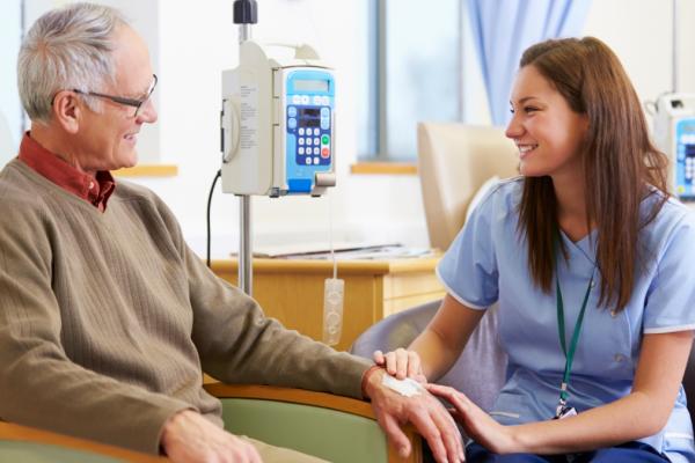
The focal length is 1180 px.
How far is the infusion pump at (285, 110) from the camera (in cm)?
259.2
